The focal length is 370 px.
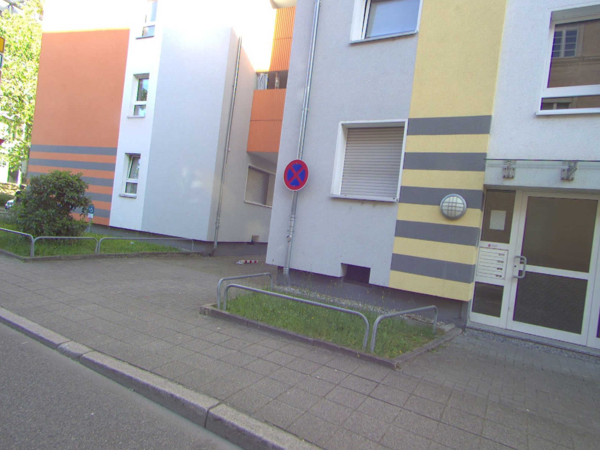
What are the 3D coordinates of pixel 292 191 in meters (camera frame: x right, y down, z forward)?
(-0.14, -0.63, 7.15)

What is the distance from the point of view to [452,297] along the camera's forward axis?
579cm

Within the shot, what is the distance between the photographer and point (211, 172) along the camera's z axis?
11890mm

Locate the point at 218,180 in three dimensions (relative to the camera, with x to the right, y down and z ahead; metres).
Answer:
(-2.65, -1.37, 12.04)

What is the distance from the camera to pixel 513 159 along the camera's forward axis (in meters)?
5.56

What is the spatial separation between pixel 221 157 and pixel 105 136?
530 centimetres

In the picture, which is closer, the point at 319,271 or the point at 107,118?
the point at 319,271

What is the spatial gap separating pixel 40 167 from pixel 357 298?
50.6 feet

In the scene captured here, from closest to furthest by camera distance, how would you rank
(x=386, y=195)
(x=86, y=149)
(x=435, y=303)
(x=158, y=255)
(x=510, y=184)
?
(x=510, y=184)
(x=435, y=303)
(x=386, y=195)
(x=158, y=255)
(x=86, y=149)

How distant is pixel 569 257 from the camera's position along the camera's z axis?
25.1 ft

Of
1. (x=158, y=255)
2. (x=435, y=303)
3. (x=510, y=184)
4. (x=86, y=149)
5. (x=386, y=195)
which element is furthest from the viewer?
(x=86, y=149)

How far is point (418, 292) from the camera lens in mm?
6055

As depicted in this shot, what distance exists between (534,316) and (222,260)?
28.8 feet

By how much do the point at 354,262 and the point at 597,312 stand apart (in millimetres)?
3588

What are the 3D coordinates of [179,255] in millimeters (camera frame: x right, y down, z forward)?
(-3662, 886, 11195)

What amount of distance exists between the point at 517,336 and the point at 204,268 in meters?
7.12

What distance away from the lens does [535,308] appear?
18.3 feet

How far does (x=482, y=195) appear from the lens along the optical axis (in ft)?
18.7

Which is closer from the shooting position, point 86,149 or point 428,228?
point 428,228

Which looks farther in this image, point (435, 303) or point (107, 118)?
point (107, 118)

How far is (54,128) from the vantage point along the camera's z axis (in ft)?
50.5

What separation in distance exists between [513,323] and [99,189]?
46.1ft

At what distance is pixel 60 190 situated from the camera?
357 inches
